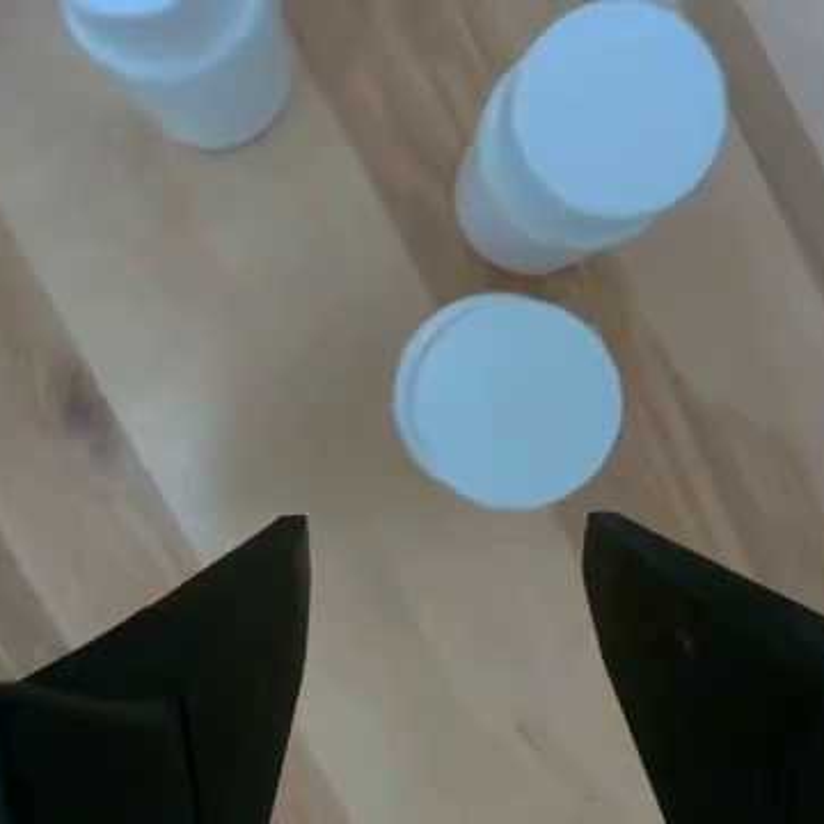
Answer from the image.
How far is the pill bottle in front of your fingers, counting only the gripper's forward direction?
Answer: 2.0 centimetres
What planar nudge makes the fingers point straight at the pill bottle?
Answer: 1.0 centimetres right, then 1.6 centimetres up
